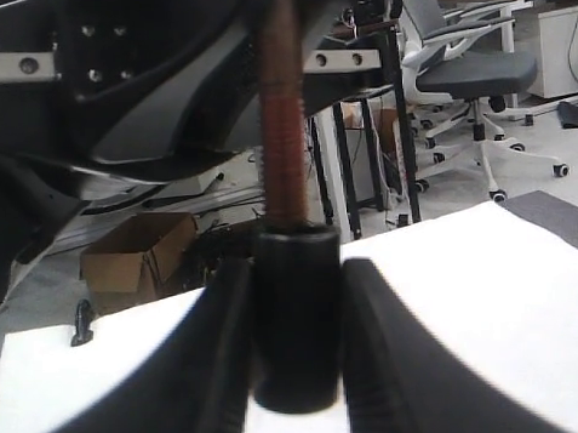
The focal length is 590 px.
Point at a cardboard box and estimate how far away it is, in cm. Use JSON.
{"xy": [129, 266], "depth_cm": 203.0}
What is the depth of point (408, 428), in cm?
6.5
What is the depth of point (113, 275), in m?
2.08
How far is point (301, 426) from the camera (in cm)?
45.4
